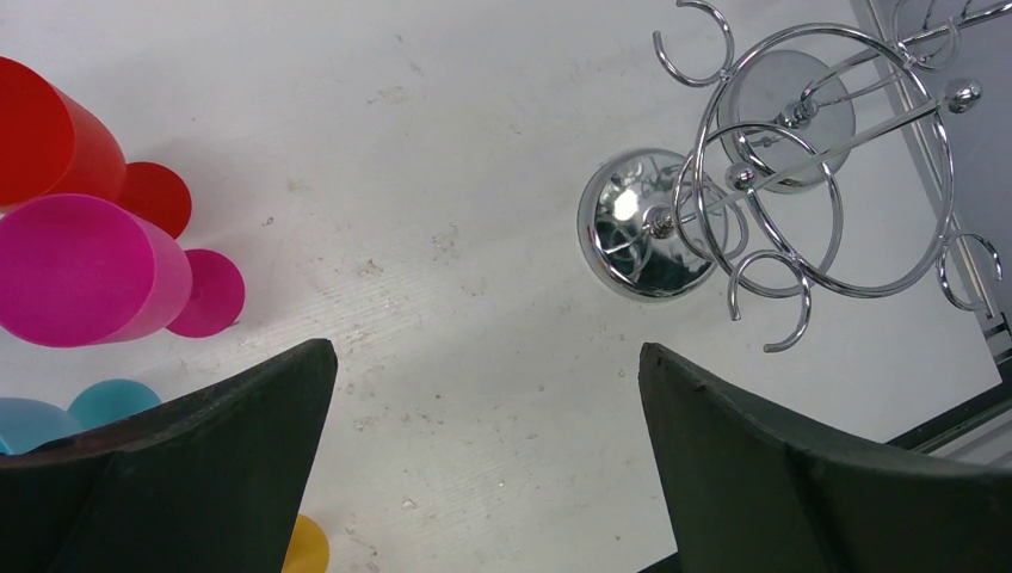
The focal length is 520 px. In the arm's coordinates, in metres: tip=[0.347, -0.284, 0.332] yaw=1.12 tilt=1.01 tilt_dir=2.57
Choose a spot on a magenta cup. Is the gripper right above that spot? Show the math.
Magenta cup: pixel (96, 277)
Going straight down, the gripper lands at: (432, 350)
Offset right in the image ≈ -0.190 m
Offset up in the image ≈ 0.037 m
Image right, in the arm's axes = (cos(yaw), sin(yaw)) = (cos(1.12), sin(1.12)) = (0.436, 0.900)
Image up, in the arm's axes = (-sin(yaw), cos(yaw)) = (-0.900, 0.436)
Move = offset right · image right + offset up · image up = -0.190 · (0.436, 0.900) + 0.037 · (-0.900, 0.436) = (-0.116, -0.155) m
Goal = tip + move = (0.347, -0.284) + (-0.116, -0.155) = (0.231, -0.439) m
Length of the move = √((-0.116)² + (-0.155)²) = 0.194 m
Lined up (within 0.02 m)? 0.194 ≥ 0.02, so no
